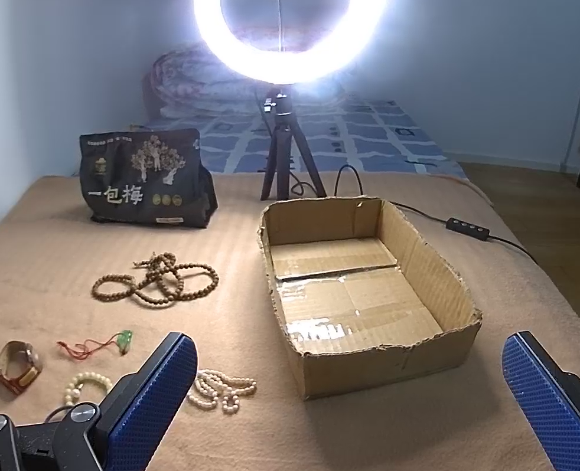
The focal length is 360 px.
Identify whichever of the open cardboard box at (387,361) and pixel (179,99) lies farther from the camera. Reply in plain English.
Checking the open cardboard box at (387,361) against pixel (179,99), the farther from the camera turns out to be pixel (179,99).
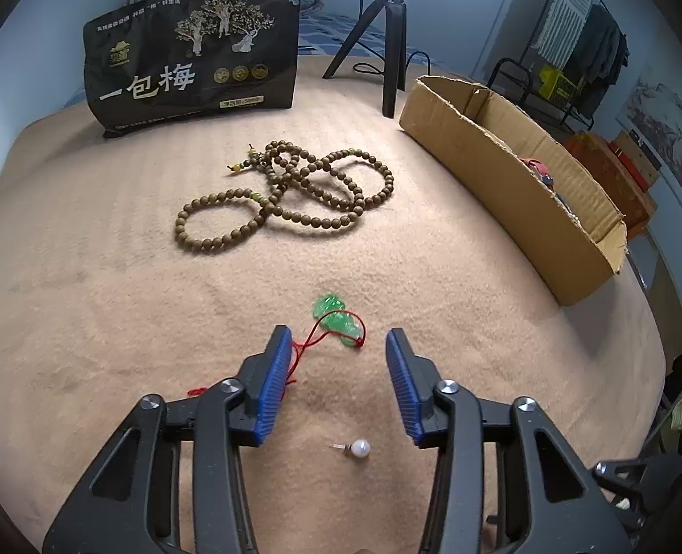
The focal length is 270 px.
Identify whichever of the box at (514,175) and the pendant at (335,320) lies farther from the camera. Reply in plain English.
Checking the box at (514,175) against the pendant at (335,320), the farther from the camera turns out to be the box.
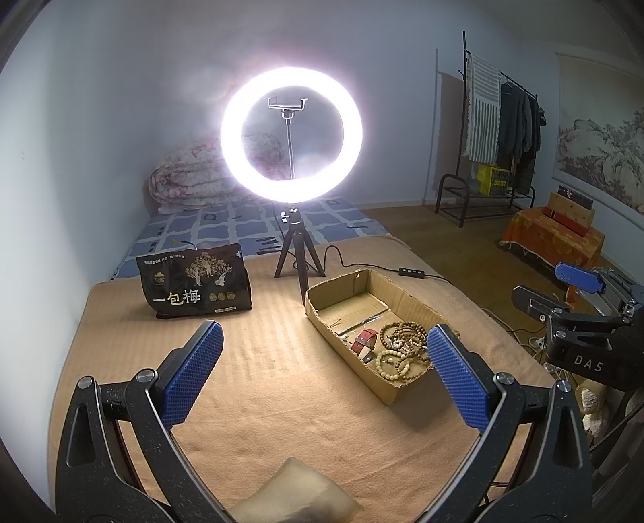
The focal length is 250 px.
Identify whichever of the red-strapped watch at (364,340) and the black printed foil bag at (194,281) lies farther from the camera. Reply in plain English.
Checking the red-strapped watch at (364,340) against the black printed foil bag at (194,281), the farther from the camera turns out to be the black printed foil bag.
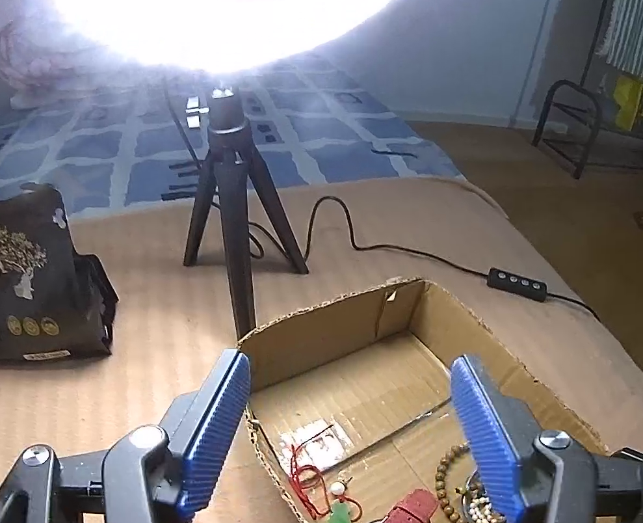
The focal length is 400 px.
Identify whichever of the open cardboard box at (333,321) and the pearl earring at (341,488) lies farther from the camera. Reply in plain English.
Checking the open cardboard box at (333,321) against the pearl earring at (341,488), the farther from the camera turns out to be the open cardboard box.
